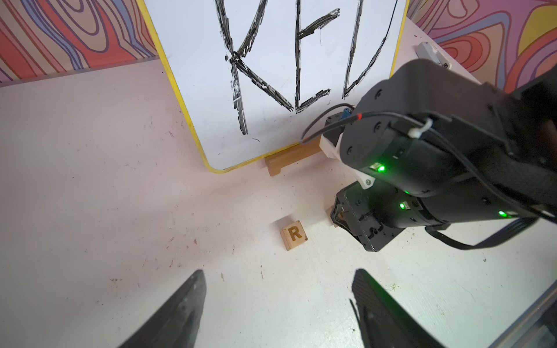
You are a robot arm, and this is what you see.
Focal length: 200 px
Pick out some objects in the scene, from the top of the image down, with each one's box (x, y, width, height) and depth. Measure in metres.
1. whiteboard with yellow frame: [138, 0, 270, 172], 0.240 m
2. wooden stand: [265, 137, 56, 40], 0.320 m
3. wooden letter block: [281, 220, 27, 30], 0.293 m

